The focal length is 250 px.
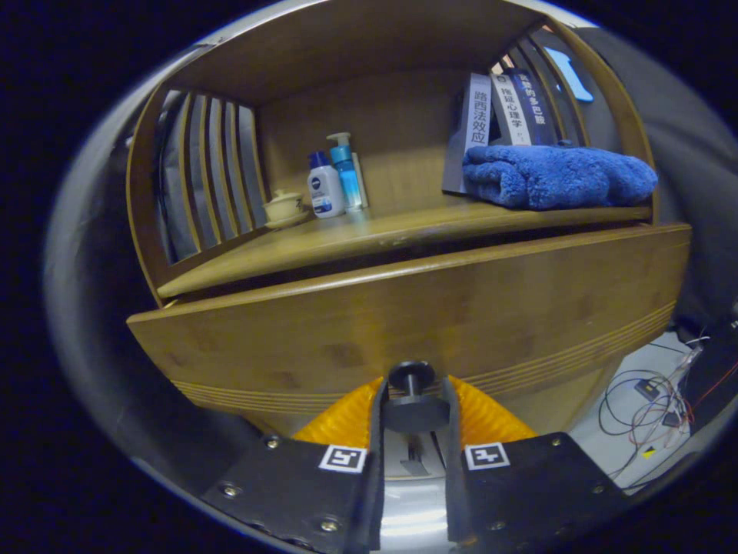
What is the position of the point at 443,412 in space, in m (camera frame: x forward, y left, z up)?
(0.105, -0.034, -0.078)

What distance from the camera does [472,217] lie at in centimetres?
16.2

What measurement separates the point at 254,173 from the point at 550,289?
1.869 feet

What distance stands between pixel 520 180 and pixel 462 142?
228mm

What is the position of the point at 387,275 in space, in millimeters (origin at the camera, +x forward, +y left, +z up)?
(122, -9, 1)

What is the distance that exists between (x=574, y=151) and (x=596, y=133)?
0.519 ft

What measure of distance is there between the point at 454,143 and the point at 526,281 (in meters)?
0.371

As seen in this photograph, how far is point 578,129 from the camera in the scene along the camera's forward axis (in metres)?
0.179

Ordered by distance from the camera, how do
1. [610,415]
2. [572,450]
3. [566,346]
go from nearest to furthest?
[572,450] < [566,346] < [610,415]

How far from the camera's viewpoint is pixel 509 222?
0.148 m

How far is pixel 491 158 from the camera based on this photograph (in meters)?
0.183

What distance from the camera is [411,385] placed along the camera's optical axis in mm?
126

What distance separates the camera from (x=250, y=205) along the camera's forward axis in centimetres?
45.5

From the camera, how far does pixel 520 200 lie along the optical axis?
152mm

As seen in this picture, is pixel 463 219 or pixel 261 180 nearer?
pixel 463 219

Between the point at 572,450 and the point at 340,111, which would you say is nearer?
the point at 572,450

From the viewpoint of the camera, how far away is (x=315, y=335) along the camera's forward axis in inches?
5.43

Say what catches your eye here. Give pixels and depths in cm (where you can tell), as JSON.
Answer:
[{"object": "blue pump bottle", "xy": [345, 173], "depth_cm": 41.7}, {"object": "pale floor", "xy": [612, 431]}, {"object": "drawer", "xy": [412, 308], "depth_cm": 12.6}, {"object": "folded blue towel", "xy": [558, 177], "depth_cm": 12.3}, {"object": "countertop", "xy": [350, 238], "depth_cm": 17.1}, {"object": "small cream teacup", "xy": [283, 206], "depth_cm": 42.7}]
